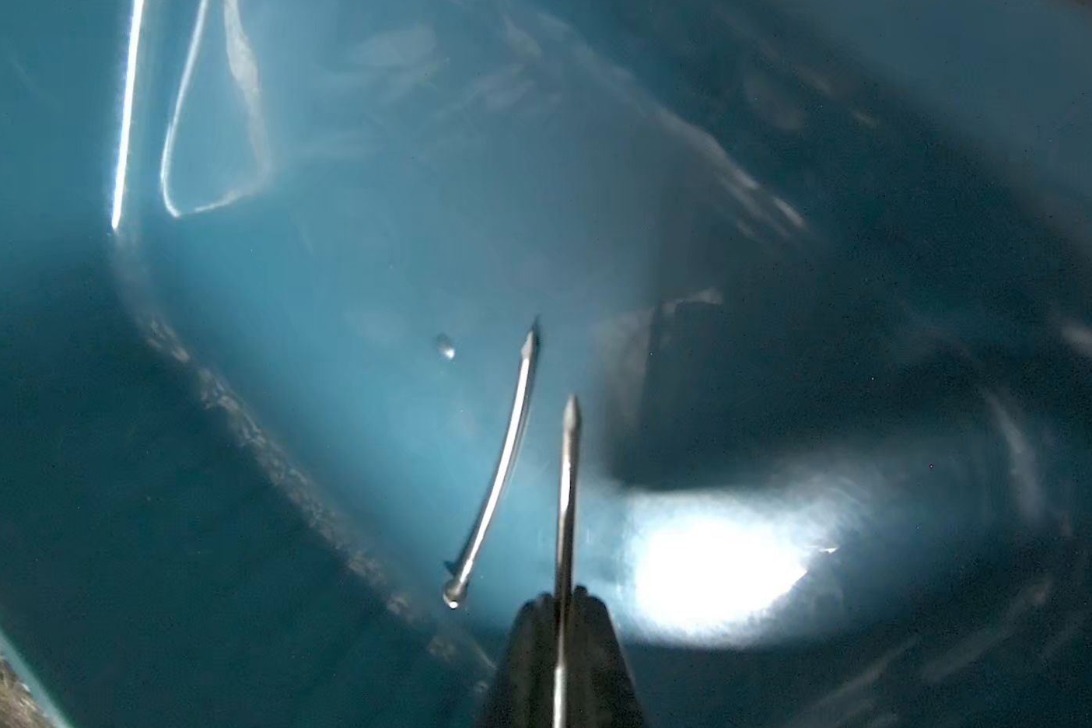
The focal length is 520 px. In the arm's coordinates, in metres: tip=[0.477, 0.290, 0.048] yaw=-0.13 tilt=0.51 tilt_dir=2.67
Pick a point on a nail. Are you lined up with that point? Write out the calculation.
Nail: pixel (567, 485)
Where the gripper would land: (606, 537)
Offset right in the picture: about -0.009 m
Offset up in the picture: about 0.010 m
Picture right, in the arm's axes = (cos(yaw), sin(yaw)) = (cos(-0.13), sin(-0.13)) = (0.992, -0.130)
Picture up, in the arm's axes = (-sin(yaw), cos(yaw)) = (0.130, 0.992)
Move = offset right * picture right + offset up * picture up = -0.009 * (0.992, -0.130) + 0.010 * (0.130, 0.992) = (-0.008, 0.011) m
Target = tip + move = (0.477, 0.290) + (-0.008, 0.011) = (0.469, 0.301) m
Distance to move = sqrt((-0.008)^2 + 0.011^2) = 0.014 m
Lined up (within 0.02 m)? 0.014 < 0.02, so yes
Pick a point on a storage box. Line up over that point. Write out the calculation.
Storage box: pixel (299, 243)
Where the gripper would land: (606, 537)
Offset right in the picture: about -0.082 m
Offset up in the picture: about 0.055 m
Picture right, in the arm's axes = (cos(yaw), sin(yaw)) = (cos(-0.13), sin(-0.13)) = (0.992, -0.130)
Picture up, in the arm's axes = (-sin(yaw), cos(yaw)) = (0.130, 0.992)
Move = offset right * picture right + offset up * picture up = -0.082 * (0.992, -0.130) + 0.055 * (0.130, 0.992) = (-0.074, 0.065) m
Target = tip + move = (0.477, 0.290) + (-0.074, 0.065) = (0.403, 0.355) m
Distance to move = sqrt((-0.074)^2 + 0.065^2) = 0.098 m
Lined up before the move (within 0.02 m)? 0.098 >= 0.02, so no
